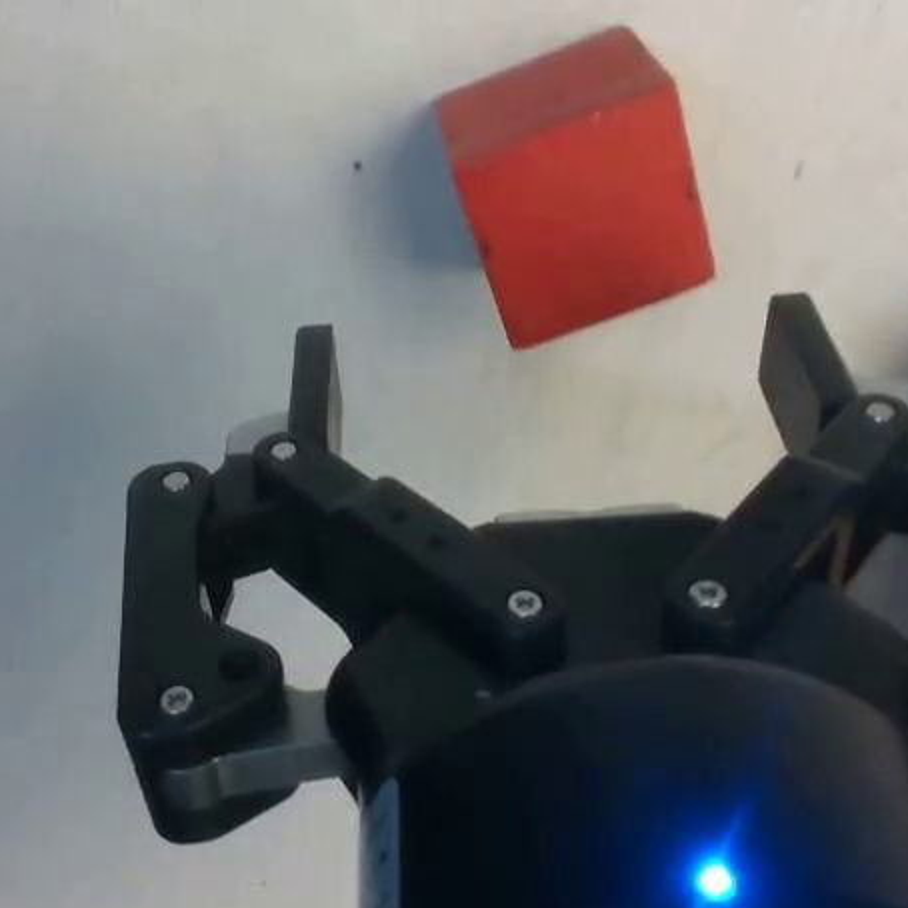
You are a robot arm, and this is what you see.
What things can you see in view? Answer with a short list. Red block, black gripper, white surface, blue light
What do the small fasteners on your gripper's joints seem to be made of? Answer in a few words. Silvery metal
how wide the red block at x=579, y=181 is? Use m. roughly 0.050 m
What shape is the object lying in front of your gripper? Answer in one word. Cube
